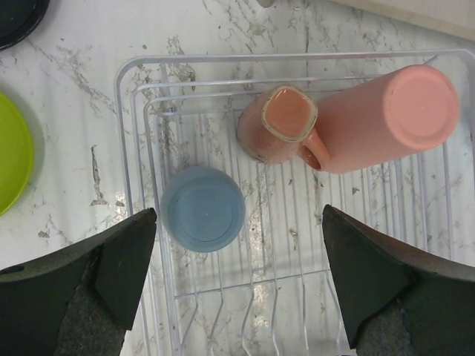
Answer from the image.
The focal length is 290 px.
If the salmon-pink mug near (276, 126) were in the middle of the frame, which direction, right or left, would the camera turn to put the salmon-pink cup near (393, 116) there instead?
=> right
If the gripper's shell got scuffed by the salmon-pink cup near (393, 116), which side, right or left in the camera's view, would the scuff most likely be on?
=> right
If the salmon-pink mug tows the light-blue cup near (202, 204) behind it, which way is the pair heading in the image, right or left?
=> right
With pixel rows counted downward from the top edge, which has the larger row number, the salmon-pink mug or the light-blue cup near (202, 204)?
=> the light-blue cup
